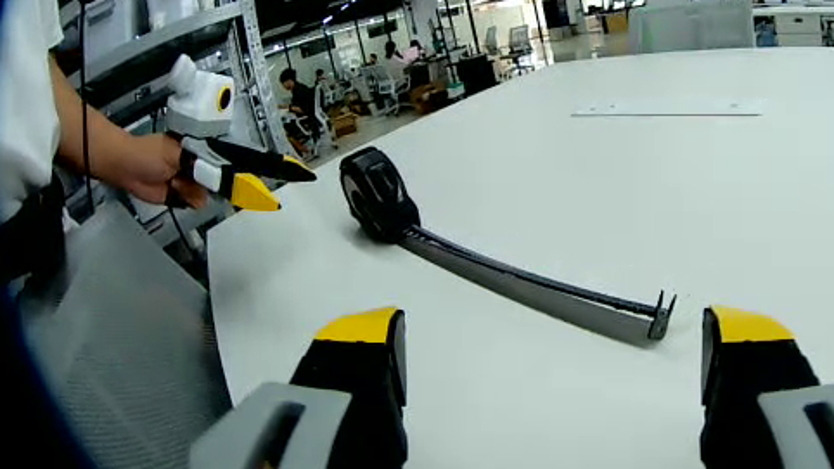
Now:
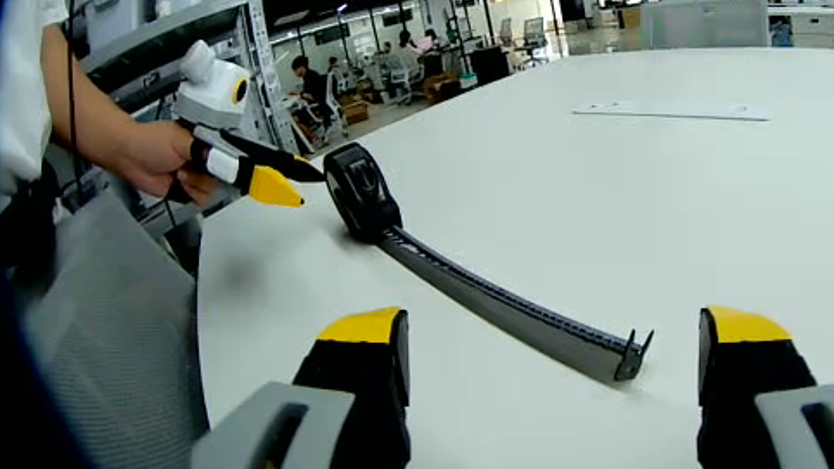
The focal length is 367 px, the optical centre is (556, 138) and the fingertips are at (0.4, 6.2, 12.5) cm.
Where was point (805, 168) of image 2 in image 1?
[797, 157]
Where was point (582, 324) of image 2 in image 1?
[609, 296]
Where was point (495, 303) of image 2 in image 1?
[525, 286]
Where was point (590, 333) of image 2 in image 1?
[618, 302]
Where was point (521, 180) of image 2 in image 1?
[533, 178]
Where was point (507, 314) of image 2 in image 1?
[537, 294]
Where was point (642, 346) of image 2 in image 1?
[668, 310]
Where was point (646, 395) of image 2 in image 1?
[674, 352]
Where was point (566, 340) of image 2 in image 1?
[596, 311]
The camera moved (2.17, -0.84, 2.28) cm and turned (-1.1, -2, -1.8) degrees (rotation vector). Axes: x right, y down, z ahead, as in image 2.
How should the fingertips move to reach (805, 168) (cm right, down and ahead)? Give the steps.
In image 1: (797, 157)
Lens distortion: too large to triangulate
Depth ≈ 27.6 cm
Right of the camera ≈ 22.5 cm
Down from the camera ≈ 2.7 cm
From the fingertips = (right, down, depth) - fingertips = (22.5, 2.7, 27.6) - (0.4, 6.2, 12.5) = (22.1, -3.5, 15.1) cm
Would closing now pinch that exact spot? no
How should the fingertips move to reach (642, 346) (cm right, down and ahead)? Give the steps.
In image 1: (668, 310)
Lens distortion: too large to triangulate
Depth ≈ 14.6 cm
Right of the camera ≈ 4.0 cm
Down from the camera ≈ 9.6 cm
From the fingertips = (right, down, depth) - fingertips = (4.0, 9.6, 14.6) - (0.4, 6.2, 12.5) = (3.6, 3.4, 2.1) cm
Would closing now pinch that exact spot? no
